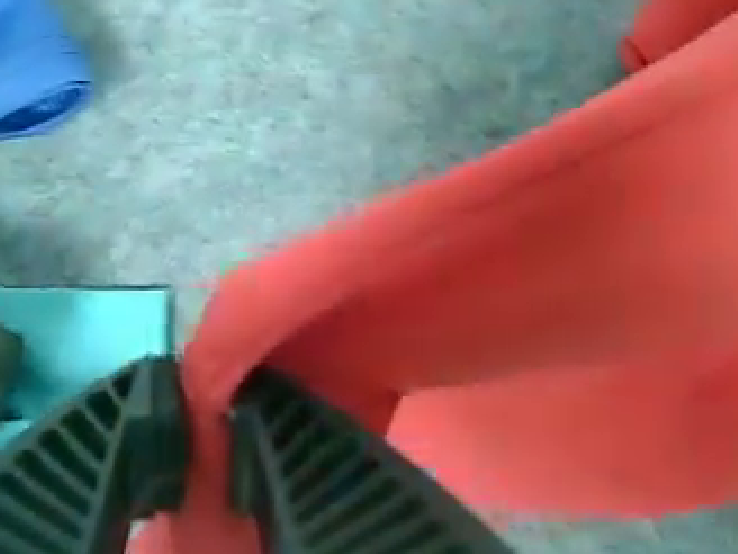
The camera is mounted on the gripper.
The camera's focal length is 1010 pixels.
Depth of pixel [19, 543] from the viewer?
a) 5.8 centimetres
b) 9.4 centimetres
b
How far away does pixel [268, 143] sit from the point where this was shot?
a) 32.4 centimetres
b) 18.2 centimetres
a
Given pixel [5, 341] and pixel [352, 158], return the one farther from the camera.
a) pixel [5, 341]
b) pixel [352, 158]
b
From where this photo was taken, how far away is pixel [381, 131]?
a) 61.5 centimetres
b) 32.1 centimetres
b
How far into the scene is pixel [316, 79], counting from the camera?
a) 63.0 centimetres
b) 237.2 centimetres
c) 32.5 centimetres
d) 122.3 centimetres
c
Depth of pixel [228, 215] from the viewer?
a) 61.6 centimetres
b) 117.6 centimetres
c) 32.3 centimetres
c
